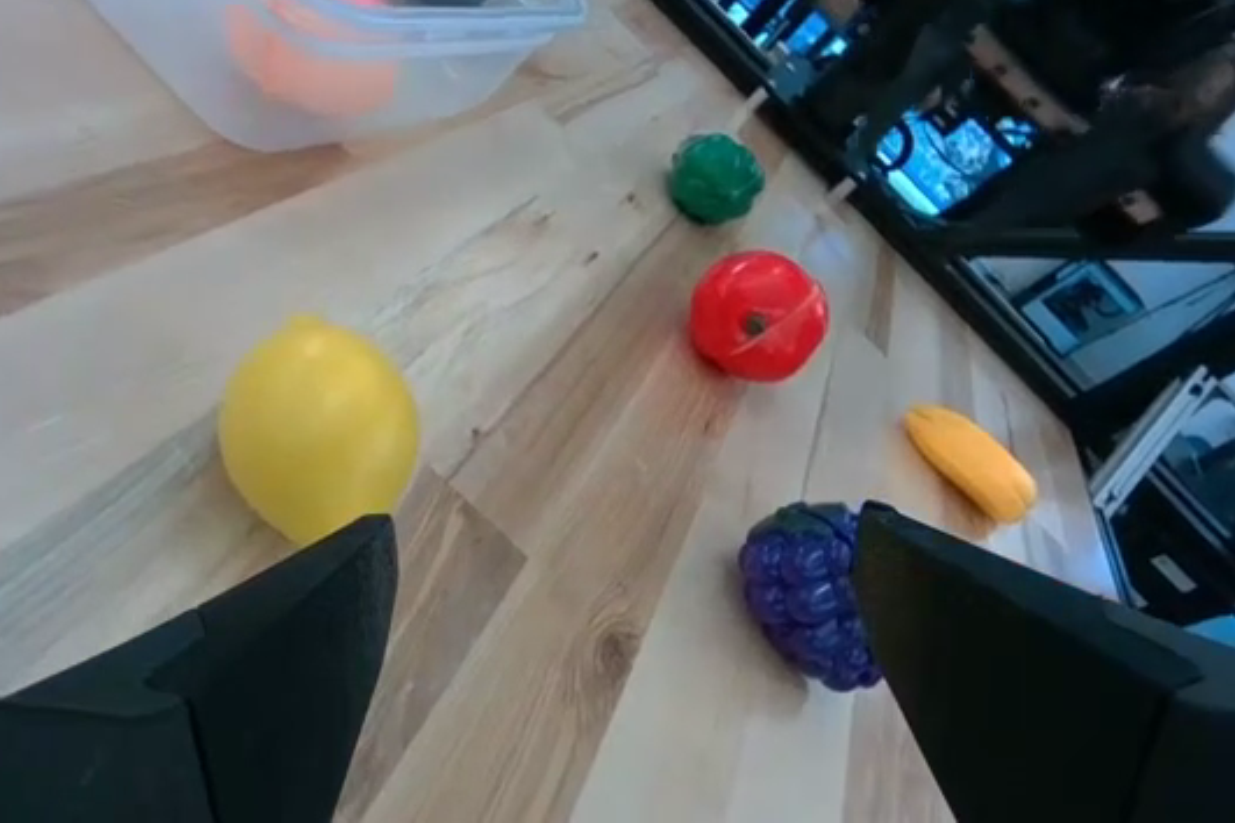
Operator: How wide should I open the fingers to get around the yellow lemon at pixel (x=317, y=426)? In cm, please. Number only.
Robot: 4.4
